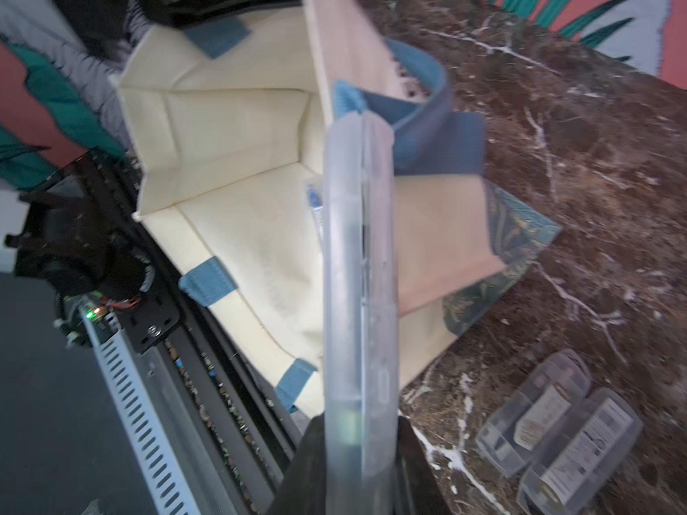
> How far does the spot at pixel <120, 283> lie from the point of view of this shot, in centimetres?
38.0
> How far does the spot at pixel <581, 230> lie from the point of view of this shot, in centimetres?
35.9
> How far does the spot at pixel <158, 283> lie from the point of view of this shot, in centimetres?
41.9
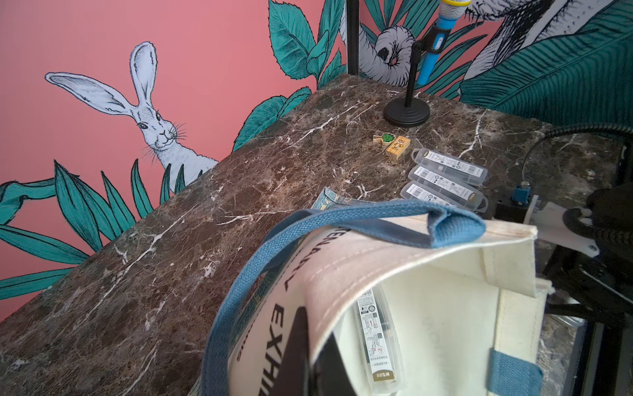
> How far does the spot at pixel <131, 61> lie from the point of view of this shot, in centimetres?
40.6
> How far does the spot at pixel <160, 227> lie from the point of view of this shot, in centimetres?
50.3
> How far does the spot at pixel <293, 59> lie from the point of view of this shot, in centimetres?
65.9
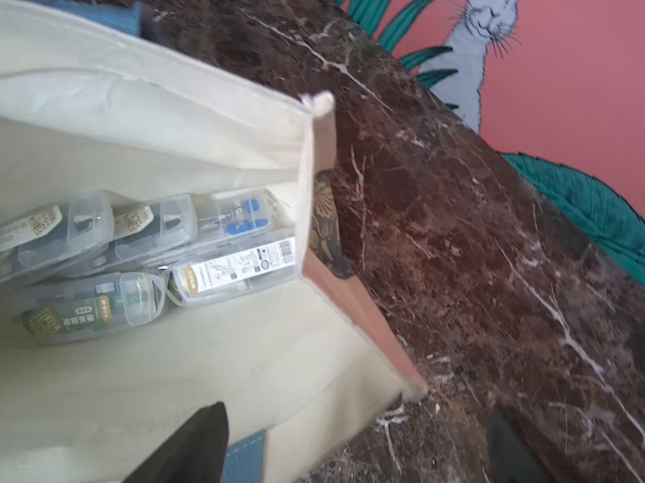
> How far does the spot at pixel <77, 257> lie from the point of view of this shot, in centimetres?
26.1
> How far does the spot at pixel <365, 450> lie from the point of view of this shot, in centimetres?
32.1
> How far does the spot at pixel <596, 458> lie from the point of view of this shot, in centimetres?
33.3
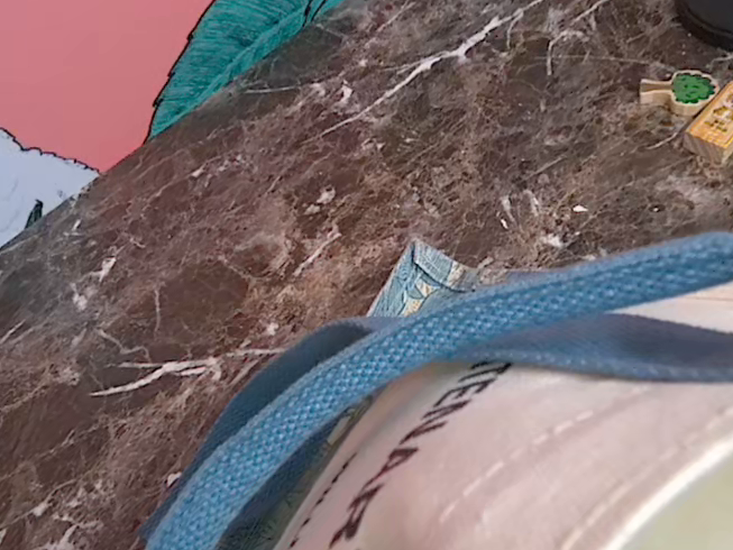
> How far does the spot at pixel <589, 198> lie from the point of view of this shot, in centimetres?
48.7
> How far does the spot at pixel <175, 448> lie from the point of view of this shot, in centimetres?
44.3
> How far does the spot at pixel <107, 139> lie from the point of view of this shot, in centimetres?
61.4
